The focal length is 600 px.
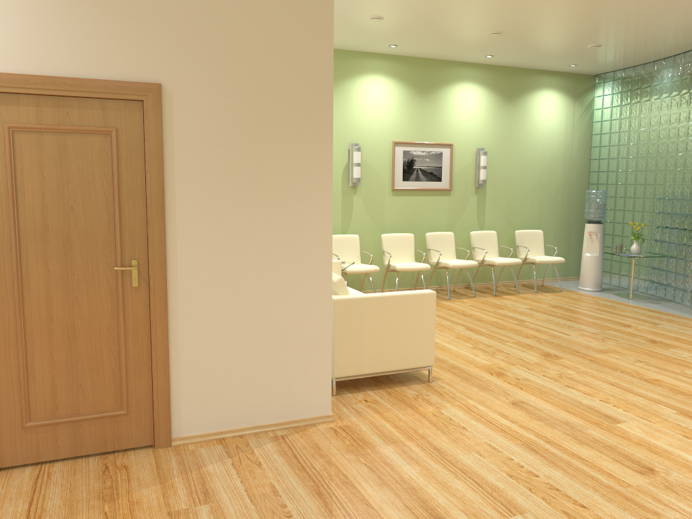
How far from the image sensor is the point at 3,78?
3.04 metres

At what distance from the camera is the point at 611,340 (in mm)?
6170

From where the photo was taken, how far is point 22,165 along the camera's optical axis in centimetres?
314

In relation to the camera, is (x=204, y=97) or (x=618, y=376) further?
(x=618, y=376)

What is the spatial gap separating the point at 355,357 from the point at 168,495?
1.81m

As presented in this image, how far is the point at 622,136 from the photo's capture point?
922cm

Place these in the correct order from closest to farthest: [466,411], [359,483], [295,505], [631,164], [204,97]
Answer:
[295,505] < [359,483] < [204,97] < [466,411] < [631,164]

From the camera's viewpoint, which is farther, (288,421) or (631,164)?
(631,164)

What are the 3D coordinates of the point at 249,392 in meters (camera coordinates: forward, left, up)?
(3.76, 0.60, -0.83)

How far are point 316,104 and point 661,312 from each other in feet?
19.3

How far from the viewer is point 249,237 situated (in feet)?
12.0

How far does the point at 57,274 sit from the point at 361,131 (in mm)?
5612

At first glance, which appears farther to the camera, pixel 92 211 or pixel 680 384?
pixel 680 384

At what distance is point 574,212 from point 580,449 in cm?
697

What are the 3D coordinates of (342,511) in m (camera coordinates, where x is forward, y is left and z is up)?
(2.91, 0.02, -1.22)

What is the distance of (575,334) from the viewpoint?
641 cm

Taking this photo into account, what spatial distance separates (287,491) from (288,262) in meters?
1.36

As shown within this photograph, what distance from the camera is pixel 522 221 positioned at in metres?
9.51

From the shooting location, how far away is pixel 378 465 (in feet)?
11.1

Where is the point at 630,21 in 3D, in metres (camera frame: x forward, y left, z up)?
(6.53, -3.10, 2.59)

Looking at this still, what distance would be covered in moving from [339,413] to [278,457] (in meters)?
0.77

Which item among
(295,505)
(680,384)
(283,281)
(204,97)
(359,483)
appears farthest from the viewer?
(680,384)

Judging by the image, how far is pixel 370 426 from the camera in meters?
3.92
